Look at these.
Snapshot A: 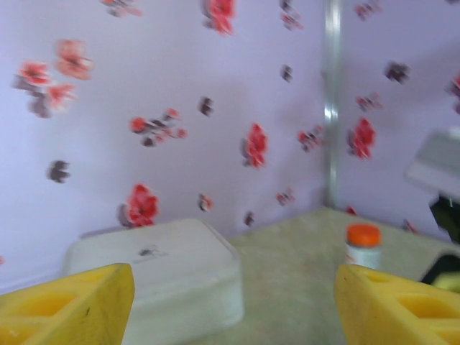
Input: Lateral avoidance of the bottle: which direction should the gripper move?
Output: Left
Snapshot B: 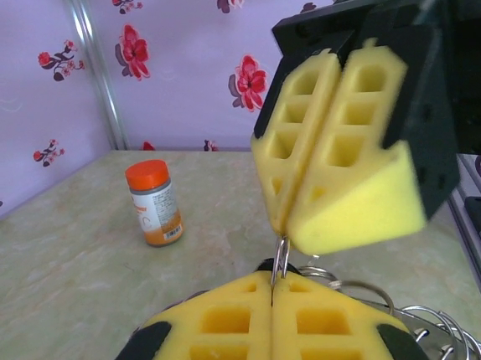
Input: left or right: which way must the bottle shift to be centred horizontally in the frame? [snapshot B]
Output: Right
